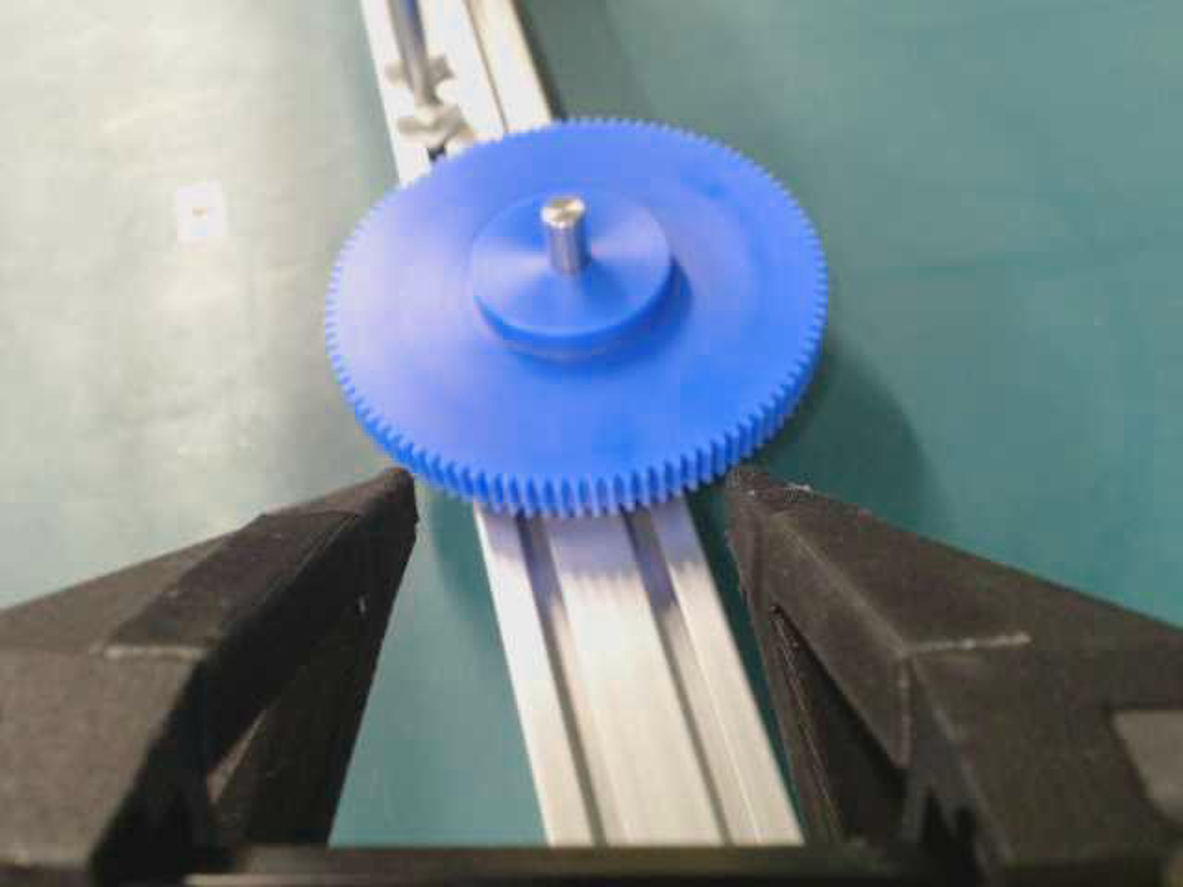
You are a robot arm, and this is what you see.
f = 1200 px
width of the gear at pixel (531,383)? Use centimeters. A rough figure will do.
15 centimeters
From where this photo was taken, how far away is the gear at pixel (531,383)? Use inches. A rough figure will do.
13 inches
